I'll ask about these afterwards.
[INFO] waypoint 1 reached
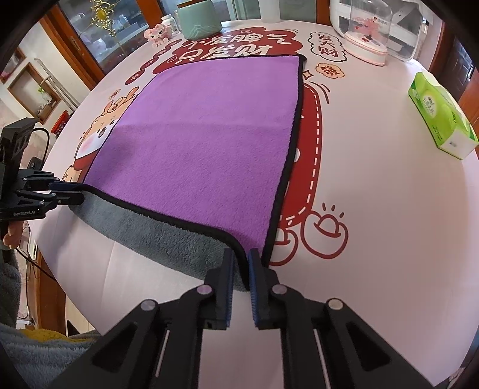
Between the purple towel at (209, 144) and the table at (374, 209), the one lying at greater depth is the purple towel.
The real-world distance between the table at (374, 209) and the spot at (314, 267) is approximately 8.0 centimetres.
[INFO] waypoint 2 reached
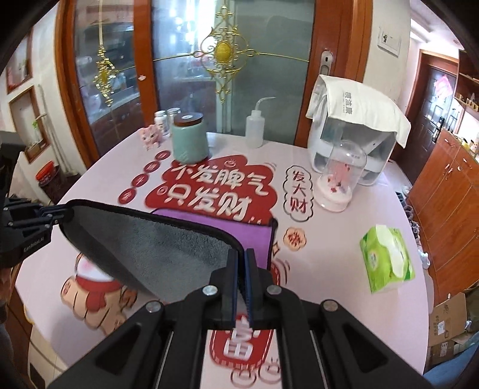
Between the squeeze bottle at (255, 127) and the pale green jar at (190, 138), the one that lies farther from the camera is the squeeze bottle.
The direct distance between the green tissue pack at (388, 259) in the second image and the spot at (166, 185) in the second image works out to 55.3 centimetres.
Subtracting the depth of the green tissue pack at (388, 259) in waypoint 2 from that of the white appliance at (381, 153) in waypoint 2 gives 15.6 centimetres.
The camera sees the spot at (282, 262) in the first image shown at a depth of 13.9 centimetres.
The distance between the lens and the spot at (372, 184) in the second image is 50.2 centimetres.
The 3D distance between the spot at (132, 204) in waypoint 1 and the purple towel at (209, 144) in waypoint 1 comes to 10.7 centimetres.
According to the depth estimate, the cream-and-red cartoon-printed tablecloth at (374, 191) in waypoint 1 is 14.3 centimetres from the camera.
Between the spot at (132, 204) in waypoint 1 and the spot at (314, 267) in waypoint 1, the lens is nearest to the spot at (314, 267) in waypoint 1.
